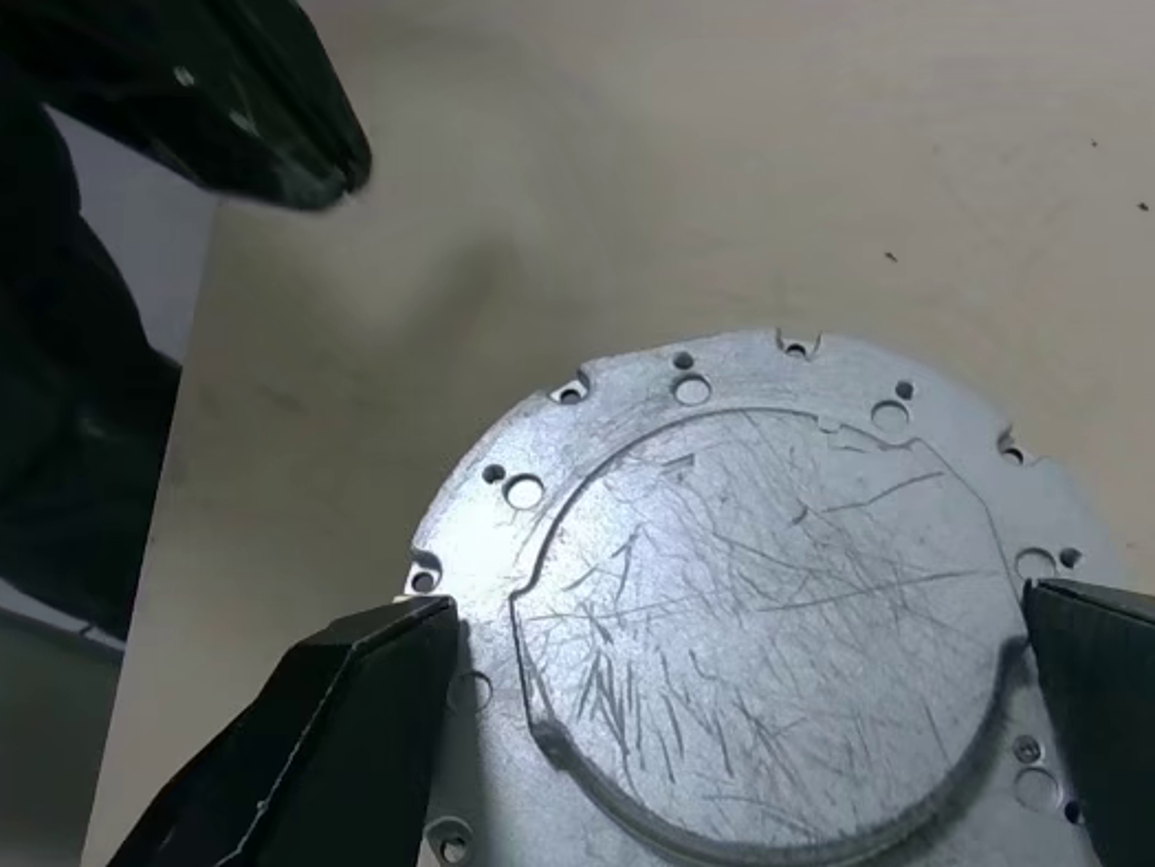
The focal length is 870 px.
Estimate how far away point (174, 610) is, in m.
0.155
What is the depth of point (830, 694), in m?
0.093
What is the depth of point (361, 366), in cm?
17.6
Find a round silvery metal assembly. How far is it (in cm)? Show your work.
Location: (751, 777)
Edge pixels: (452, 707), (1032, 671)
Apparent size = √((1032 − 452)² + (707 − 671)²) = 581 px
Actual size ≈ 6.5 cm
Depth = focal length × actual size / apparent size = 870 × 6.5 / 581 = 9.7 cm
